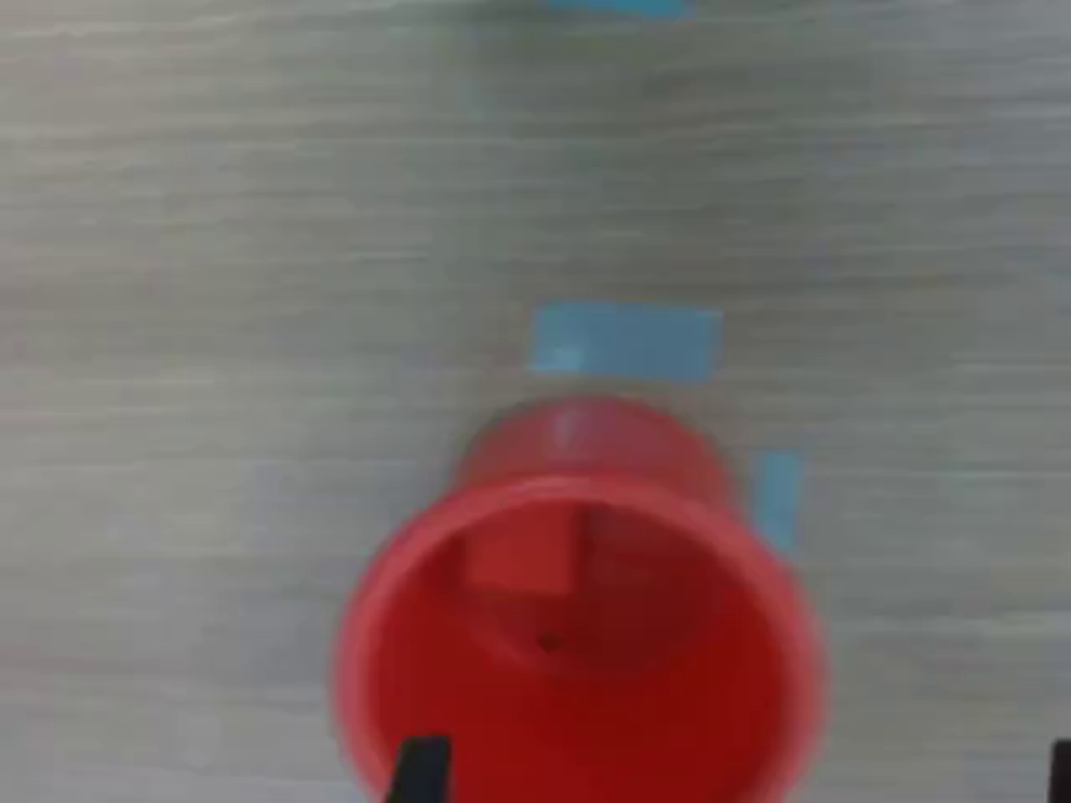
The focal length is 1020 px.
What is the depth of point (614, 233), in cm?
24.2
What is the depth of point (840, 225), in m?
0.238
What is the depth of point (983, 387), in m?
0.248
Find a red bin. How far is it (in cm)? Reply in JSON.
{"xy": [581, 618], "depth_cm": 26.7}
